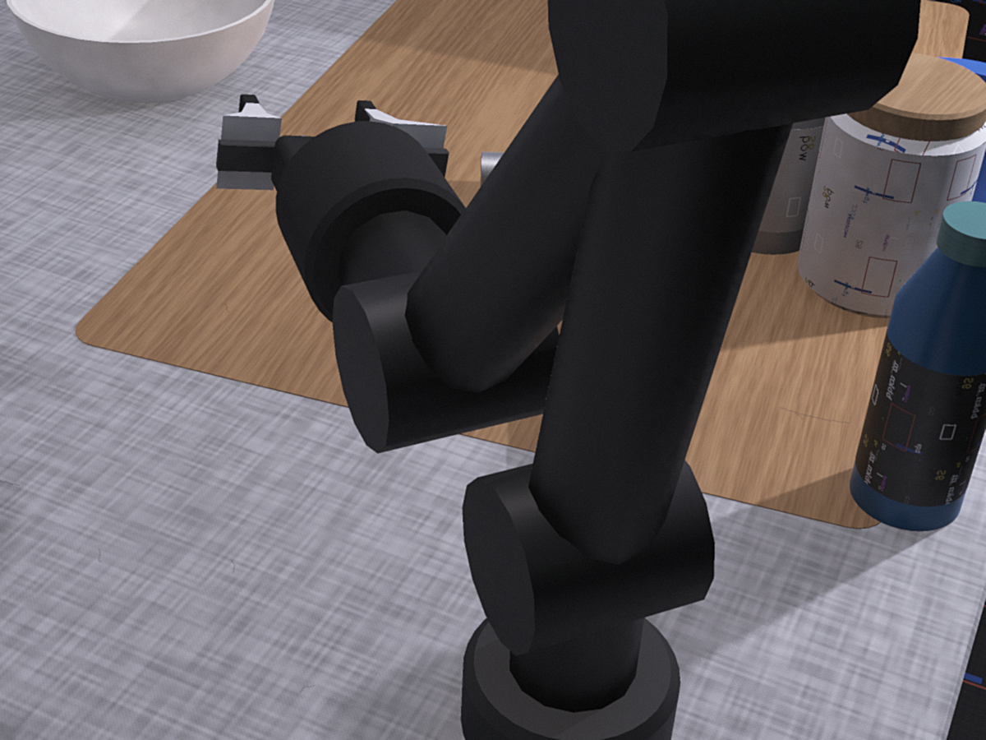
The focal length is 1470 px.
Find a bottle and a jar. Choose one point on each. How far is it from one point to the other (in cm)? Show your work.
Bottle: at (929, 386), depth ~ 61.8 cm
Jar: at (891, 184), depth ~ 74.7 cm
Difference in the image plane ~ 10.2 cm
Depth difference = 74.7 - 61.8 = 12.9 cm
Straight-line distance = sqrt(difference in the image plane**2 + depth difference**2) = sqrt(10.2**2 + 12.9**2) = 16.4 cm
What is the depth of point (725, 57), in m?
0.326
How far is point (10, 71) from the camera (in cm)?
99.7
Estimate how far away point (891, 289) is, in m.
0.783
